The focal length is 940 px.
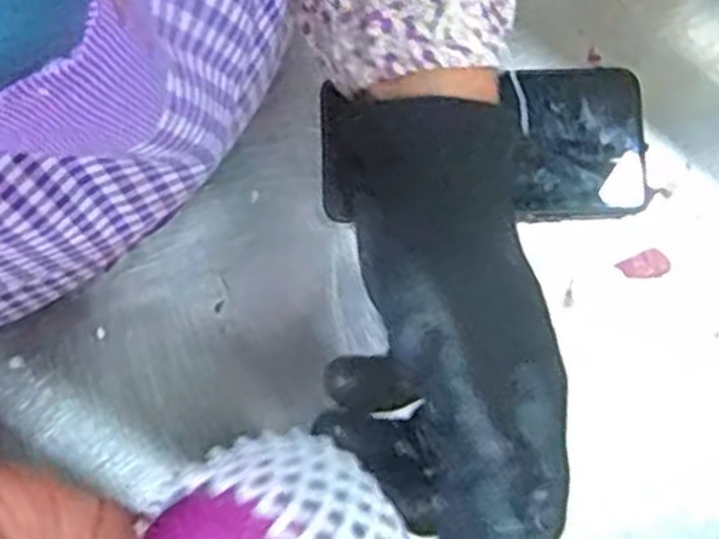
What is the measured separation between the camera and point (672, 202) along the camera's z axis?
0.488 m

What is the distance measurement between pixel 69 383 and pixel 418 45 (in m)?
0.286

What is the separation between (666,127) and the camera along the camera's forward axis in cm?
49.5

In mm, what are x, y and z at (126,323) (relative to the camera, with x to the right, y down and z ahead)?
(-116, 26, 488)

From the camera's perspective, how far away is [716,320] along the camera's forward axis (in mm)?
478

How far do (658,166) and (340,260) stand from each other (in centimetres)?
17.6

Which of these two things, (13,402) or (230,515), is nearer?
(230,515)

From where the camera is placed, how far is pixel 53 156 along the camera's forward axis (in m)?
0.276

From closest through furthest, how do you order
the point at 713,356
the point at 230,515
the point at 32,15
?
1. the point at 32,15
2. the point at 230,515
3. the point at 713,356

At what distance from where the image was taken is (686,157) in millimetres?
494

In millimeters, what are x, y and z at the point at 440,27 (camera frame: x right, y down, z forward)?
(25, -74, 283)

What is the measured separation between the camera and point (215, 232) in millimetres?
491

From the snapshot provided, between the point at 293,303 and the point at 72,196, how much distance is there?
0.655ft

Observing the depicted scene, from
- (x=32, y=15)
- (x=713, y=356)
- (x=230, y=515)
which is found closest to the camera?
(x=32, y=15)

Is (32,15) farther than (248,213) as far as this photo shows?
No

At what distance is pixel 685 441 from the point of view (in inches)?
18.55

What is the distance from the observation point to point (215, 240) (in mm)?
491

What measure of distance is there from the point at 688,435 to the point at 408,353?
0.260 m

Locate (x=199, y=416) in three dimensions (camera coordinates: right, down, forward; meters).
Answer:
(-0.078, 0.072, 0.483)

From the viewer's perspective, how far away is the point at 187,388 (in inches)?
19.07

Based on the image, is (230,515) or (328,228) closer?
(230,515)
